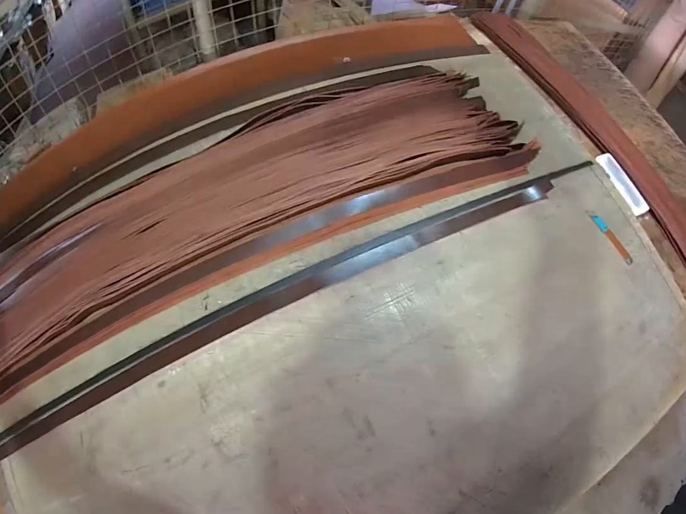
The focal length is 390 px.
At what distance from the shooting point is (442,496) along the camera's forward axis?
489mm

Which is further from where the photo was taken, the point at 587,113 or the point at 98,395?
the point at 587,113

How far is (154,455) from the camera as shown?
0.50 meters

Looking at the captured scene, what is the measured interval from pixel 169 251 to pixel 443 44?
91.3 cm

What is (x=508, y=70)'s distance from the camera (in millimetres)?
915

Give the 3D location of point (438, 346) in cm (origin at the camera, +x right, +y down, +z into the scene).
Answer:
(15.1, 14.1, 59.4)

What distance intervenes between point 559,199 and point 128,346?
0.88 m

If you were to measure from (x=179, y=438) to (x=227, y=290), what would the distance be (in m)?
0.25

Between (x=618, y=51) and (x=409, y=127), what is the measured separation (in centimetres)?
186.3

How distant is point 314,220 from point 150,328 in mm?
340

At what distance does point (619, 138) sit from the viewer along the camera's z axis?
0.86 meters

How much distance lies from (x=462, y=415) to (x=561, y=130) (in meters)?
0.75

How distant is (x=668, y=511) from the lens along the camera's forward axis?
108.2cm

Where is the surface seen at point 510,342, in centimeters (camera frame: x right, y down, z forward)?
(27.4, 13.9, 59.1)

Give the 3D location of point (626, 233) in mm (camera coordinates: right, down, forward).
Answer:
(631, -76, 713)

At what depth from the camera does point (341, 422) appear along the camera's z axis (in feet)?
1.80

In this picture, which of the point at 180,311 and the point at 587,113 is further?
the point at 587,113

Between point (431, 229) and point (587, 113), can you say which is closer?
point (431, 229)

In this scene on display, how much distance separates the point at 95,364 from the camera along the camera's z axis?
0.57 metres

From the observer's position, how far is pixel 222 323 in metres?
0.61

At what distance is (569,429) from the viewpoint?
522 millimetres

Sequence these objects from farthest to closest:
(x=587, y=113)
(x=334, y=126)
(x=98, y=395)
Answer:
(x=587, y=113) → (x=334, y=126) → (x=98, y=395)

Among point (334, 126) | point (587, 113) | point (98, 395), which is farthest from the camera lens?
point (587, 113)
